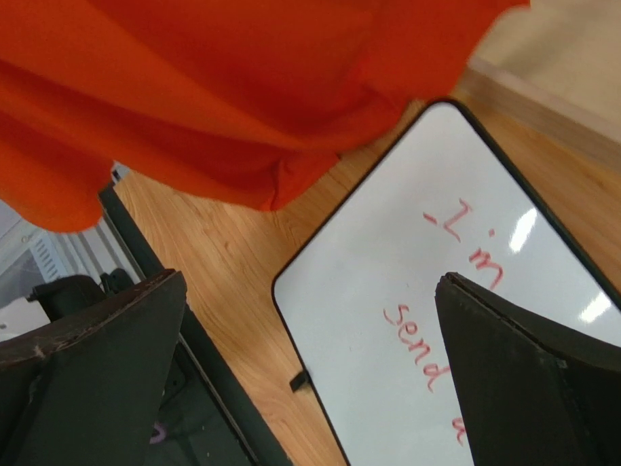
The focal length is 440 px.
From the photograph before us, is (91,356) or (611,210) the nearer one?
(91,356)

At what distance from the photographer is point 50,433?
0.076 m

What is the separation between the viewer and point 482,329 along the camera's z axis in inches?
4.26

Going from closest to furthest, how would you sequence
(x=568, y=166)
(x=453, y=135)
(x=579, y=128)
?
(x=453, y=135)
(x=579, y=128)
(x=568, y=166)

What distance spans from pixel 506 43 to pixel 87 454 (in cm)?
59.9

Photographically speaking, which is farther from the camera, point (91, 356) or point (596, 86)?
point (596, 86)

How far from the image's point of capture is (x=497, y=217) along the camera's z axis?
0.992ft

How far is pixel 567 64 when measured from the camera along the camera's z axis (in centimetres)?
50.3

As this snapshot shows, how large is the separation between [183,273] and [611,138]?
51.5 centimetres

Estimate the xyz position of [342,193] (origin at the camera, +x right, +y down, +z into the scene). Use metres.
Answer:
(0.040, -0.049, 0.550)

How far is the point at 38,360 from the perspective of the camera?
0.244 feet

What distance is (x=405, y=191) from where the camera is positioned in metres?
0.358

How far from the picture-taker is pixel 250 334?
0.534 metres

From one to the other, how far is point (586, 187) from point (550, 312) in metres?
0.250

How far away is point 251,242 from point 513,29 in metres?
0.423

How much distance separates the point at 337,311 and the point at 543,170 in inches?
10.95

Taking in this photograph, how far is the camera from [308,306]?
18.10 inches

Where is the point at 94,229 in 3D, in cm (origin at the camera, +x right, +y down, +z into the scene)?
(-32.8, -0.5, 66.1)

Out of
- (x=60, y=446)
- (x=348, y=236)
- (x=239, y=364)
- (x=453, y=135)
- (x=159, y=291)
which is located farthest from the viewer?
(x=239, y=364)

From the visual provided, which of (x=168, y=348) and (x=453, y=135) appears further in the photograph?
(x=453, y=135)

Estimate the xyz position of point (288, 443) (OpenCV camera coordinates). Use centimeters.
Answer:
(-2.4, 23.2, 48.2)

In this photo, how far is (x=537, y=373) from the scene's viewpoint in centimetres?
8.2

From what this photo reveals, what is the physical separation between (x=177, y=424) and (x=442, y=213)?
1.332ft
